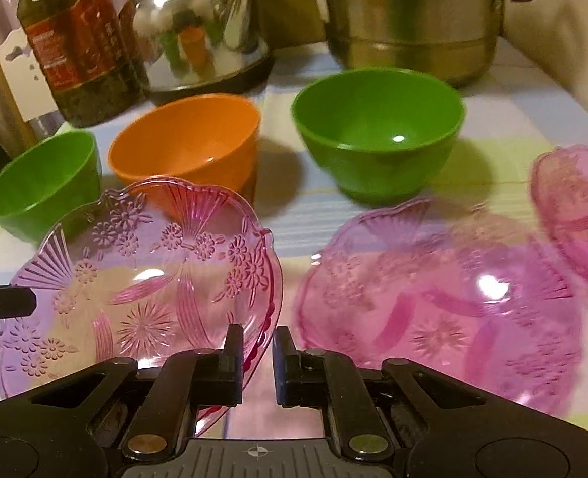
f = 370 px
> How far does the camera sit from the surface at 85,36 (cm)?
46.0 cm
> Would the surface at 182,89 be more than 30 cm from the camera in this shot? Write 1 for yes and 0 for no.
1
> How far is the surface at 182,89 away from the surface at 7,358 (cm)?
46.0 cm
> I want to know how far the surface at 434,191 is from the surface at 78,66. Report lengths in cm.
54.2 cm
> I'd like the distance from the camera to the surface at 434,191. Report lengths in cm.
33.5 cm
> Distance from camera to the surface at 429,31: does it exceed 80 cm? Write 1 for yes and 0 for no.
0
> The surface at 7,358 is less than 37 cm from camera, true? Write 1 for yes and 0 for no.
1
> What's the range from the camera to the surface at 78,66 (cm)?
48.4 cm
